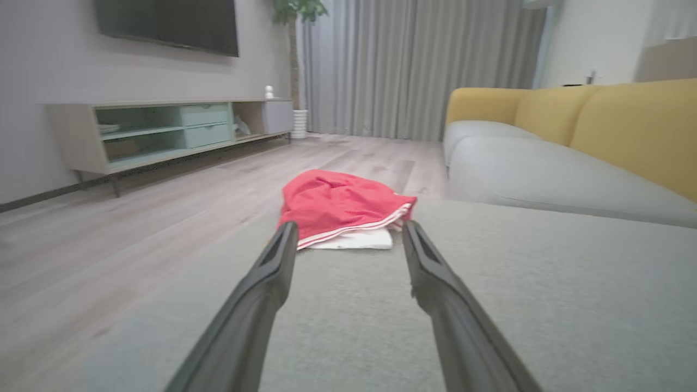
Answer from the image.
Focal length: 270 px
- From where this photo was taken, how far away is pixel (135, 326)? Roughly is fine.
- ~24 centimeters.
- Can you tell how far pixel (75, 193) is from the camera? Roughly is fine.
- ~151 centimeters.
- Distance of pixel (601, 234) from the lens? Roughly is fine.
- ~36 centimeters.
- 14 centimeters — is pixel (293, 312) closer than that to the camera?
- No.
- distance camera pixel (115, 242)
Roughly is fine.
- ~104 centimeters.
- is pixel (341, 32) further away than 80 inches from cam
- Yes.
